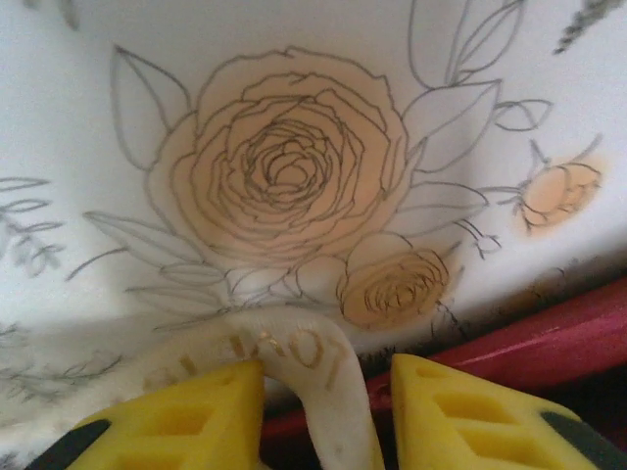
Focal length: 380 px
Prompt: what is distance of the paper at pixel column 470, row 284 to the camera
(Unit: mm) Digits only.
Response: 93

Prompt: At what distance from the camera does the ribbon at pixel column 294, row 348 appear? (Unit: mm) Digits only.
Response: 83

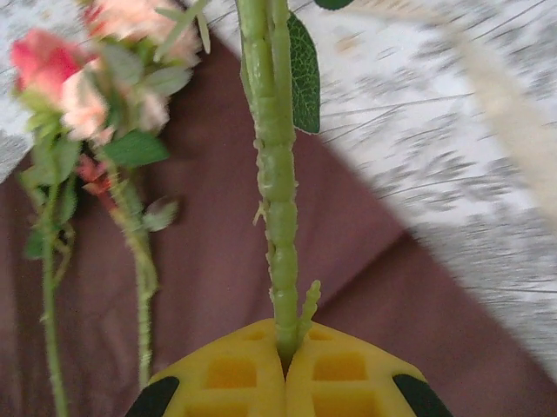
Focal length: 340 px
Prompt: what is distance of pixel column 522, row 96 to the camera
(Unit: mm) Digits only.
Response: 202

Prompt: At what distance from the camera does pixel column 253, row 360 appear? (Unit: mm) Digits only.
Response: 70

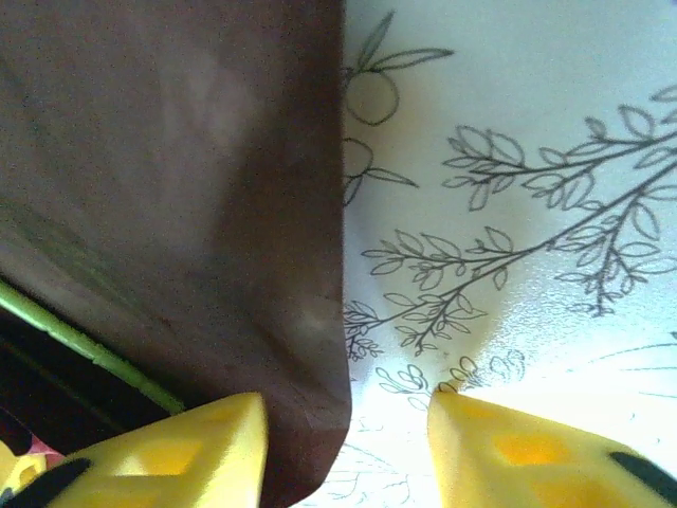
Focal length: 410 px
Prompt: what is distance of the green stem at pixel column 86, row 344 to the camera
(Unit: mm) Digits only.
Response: 124

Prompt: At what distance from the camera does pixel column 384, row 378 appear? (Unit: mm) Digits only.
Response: 92

